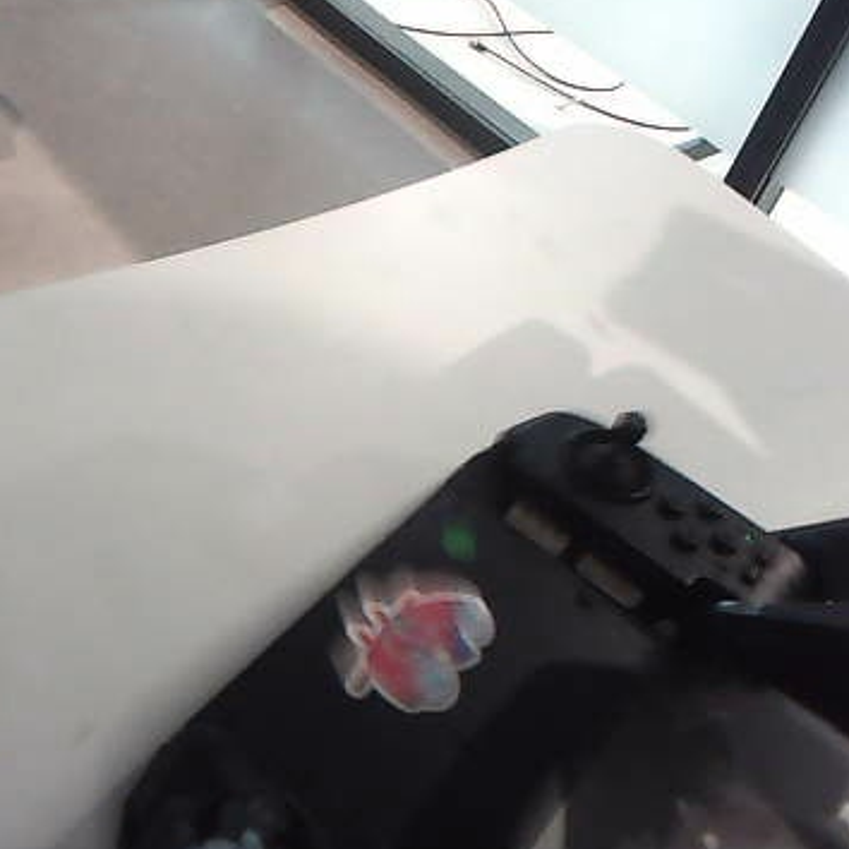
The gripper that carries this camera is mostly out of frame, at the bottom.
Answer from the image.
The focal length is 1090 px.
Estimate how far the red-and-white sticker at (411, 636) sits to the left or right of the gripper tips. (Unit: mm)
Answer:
38 mm to the right
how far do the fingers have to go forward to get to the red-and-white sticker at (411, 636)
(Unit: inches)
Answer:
7.0 in
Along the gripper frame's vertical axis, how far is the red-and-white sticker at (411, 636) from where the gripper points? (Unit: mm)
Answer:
130 mm down
